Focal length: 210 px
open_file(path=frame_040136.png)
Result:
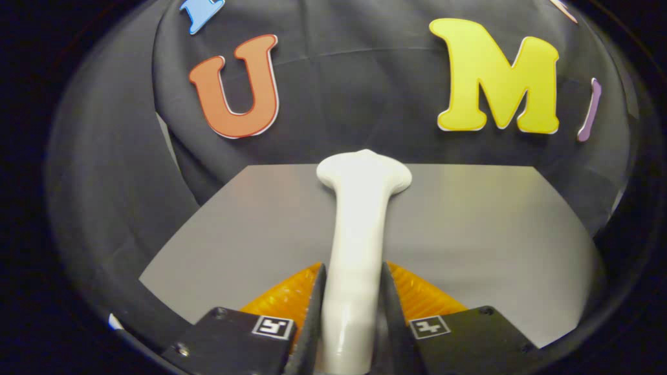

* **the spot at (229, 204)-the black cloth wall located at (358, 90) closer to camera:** The spot at (229, 204).
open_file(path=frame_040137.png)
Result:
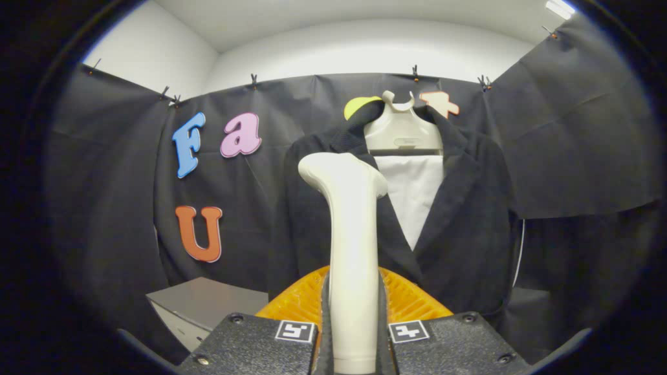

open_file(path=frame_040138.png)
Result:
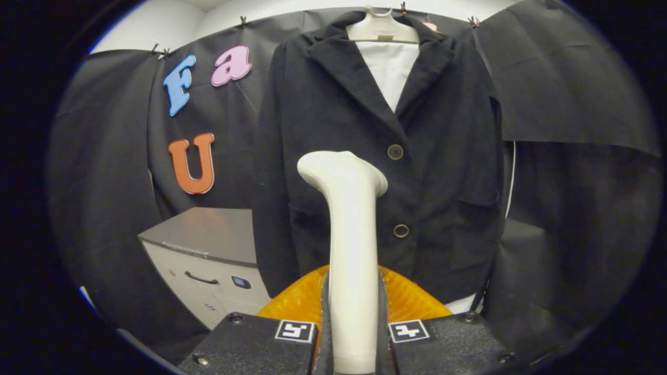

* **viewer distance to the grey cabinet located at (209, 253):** 14.2 in.
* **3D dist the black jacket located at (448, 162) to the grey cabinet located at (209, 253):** 19.2 in.
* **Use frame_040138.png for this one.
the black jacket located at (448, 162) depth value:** 11.0 in.
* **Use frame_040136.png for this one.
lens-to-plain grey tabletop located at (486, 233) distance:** 5.4 in.
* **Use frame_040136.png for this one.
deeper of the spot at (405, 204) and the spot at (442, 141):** The spot at (442, 141).
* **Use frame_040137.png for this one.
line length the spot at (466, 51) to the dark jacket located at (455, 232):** 53.5 in.
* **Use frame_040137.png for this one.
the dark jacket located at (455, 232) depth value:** 10.0 in.
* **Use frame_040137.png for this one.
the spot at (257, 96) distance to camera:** 33.7 in.
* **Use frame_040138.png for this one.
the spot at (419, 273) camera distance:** 11.7 in.
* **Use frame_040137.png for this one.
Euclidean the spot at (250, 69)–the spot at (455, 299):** 62.6 in.
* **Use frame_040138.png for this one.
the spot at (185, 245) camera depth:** 14.8 in.
